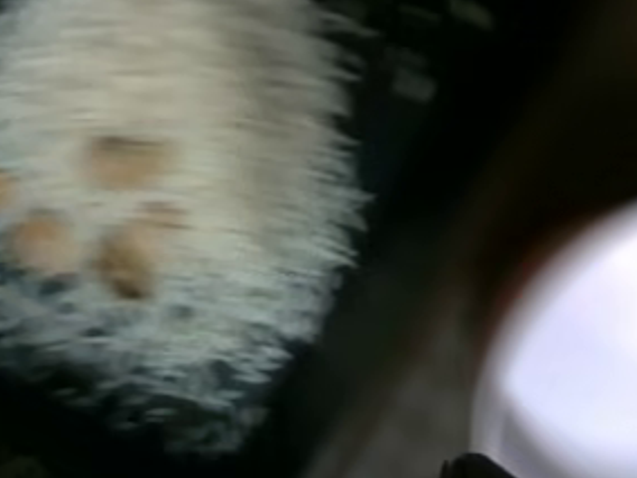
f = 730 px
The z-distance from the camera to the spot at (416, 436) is 23 cm.
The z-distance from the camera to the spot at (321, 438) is 22 cm.
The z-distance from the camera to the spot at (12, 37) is 19 cm.
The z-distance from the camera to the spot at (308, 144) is 21 cm.
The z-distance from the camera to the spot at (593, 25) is 21 cm.
